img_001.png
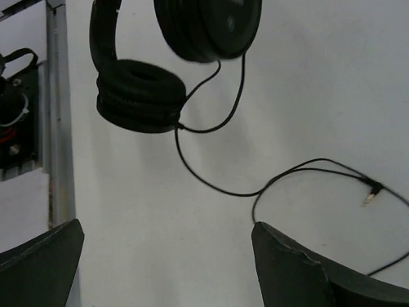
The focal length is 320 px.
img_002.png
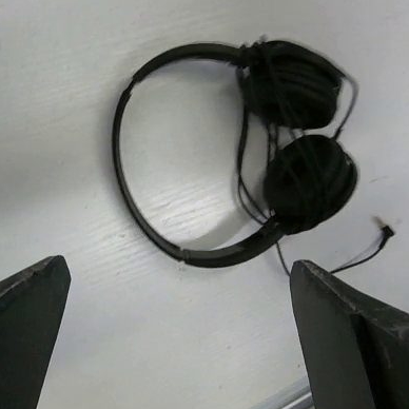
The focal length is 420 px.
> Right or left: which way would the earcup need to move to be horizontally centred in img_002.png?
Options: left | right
left
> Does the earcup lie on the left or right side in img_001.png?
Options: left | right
left
